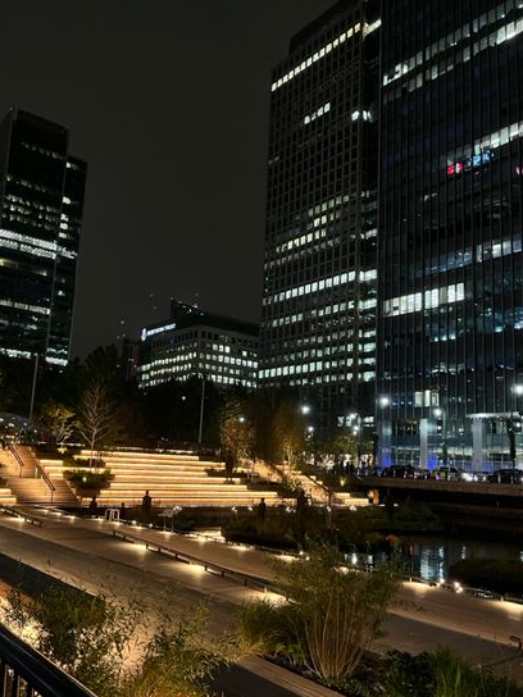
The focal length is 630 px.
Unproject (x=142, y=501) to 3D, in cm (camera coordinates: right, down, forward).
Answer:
(-699, 905, 3717)

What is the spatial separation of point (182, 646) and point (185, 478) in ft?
133

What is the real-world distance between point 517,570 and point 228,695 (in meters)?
21.7

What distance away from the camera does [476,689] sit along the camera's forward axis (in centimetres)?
697

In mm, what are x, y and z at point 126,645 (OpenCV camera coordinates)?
(-1746, 3835, 8103)

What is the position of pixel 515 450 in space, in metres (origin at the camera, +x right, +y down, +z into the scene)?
(30.47, 12.26, 76.07)

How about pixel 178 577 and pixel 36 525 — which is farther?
pixel 36 525

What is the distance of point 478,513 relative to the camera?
176ft

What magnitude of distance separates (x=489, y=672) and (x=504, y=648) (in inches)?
131

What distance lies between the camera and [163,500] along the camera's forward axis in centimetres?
4016

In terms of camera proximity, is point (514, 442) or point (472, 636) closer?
point (472, 636)

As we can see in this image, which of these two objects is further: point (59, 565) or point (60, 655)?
point (59, 565)

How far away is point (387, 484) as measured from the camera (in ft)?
209

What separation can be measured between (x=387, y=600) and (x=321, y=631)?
101cm

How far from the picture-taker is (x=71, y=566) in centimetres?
1573

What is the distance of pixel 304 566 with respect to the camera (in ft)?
30.0

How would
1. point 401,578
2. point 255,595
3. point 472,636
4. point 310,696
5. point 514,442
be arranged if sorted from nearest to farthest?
point 310,696 → point 401,578 → point 472,636 → point 255,595 → point 514,442

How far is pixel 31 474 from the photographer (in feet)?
131

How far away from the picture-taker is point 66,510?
33.7 m

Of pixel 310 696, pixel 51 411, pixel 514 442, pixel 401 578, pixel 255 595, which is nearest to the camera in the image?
pixel 310 696

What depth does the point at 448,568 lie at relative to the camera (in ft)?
99.1

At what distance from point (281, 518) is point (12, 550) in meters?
18.9

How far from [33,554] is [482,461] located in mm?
71464
